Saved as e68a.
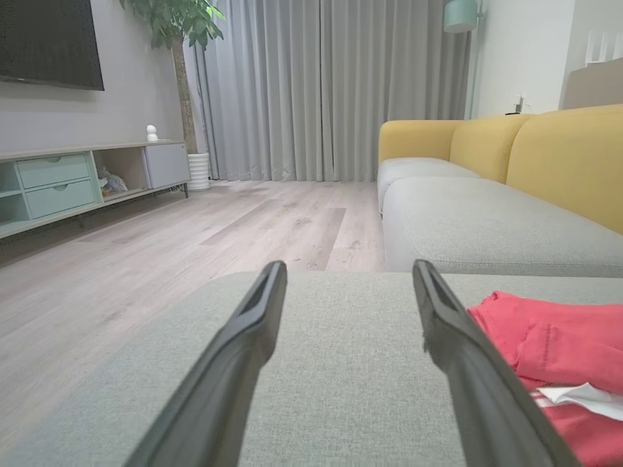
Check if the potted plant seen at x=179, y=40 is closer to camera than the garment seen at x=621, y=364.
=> No
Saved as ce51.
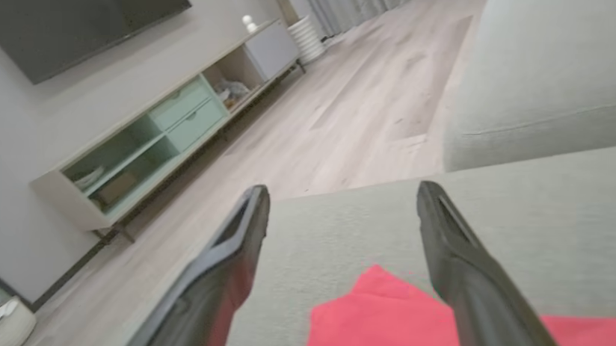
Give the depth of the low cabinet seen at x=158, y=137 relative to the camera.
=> 2.10 meters
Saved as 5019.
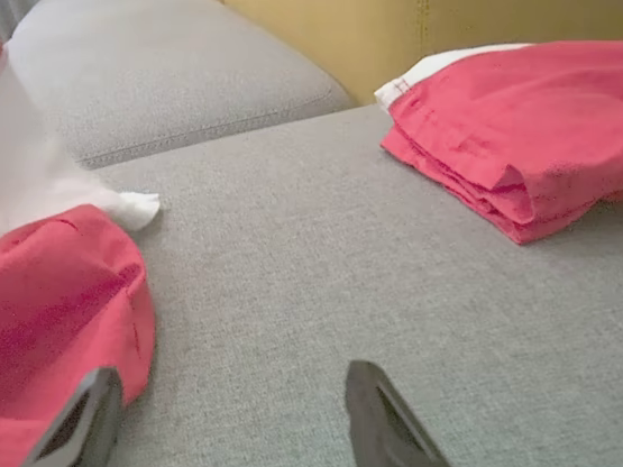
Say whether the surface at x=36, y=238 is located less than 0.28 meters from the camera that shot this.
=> Yes
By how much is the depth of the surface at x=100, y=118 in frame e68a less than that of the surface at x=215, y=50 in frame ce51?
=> 0.40 meters
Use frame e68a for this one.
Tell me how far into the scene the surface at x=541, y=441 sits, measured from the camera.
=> 0.05 meters
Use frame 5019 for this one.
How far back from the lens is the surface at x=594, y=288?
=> 0.23 meters
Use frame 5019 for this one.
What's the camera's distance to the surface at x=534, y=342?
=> 0.21 meters
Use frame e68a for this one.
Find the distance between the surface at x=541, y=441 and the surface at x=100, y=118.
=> 3.01 meters
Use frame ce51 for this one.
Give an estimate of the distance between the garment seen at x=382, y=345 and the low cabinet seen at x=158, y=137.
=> 2.12 meters
